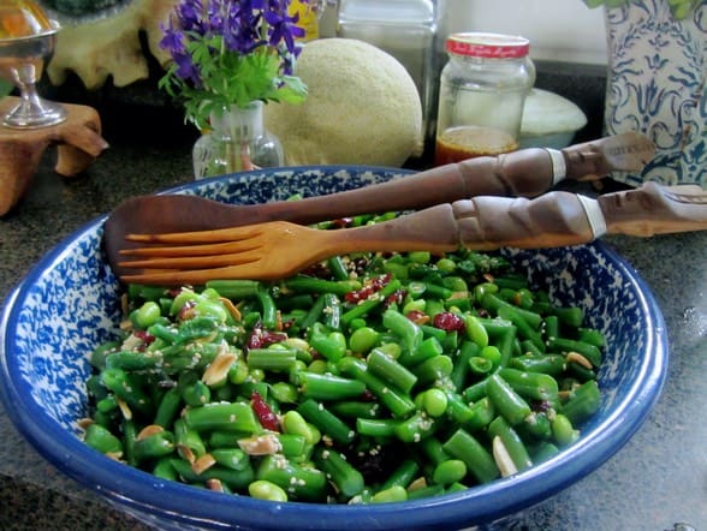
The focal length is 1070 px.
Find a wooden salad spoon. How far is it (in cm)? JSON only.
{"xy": [387, 195], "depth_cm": 63.2}
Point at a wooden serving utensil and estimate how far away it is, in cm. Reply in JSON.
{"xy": [414, 236], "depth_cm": 59.6}
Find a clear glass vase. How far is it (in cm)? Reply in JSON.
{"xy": [236, 143], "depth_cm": 74.3}
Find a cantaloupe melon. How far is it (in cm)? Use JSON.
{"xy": [349, 108], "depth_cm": 78.3}
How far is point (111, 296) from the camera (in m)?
0.626
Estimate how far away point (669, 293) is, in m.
0.680
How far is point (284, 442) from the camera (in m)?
0.511
